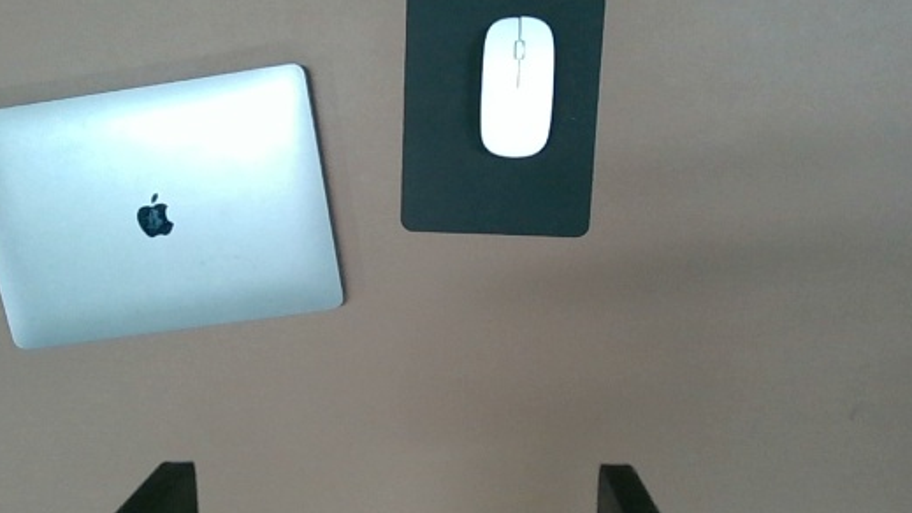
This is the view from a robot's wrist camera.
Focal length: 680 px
**How much jaw opening does the mouse require?**
About 5.8 centimeters

**What is the maximum extent of the mouse?**
About 11.3 centimeters

**What's the camera depth reading for the silver laptop?**
About 59.0 centimeters

**Estimate the real-world distance between the mouse @ 517,64 and the silver laptop @ 159,208.**
About 33.0 centimeters

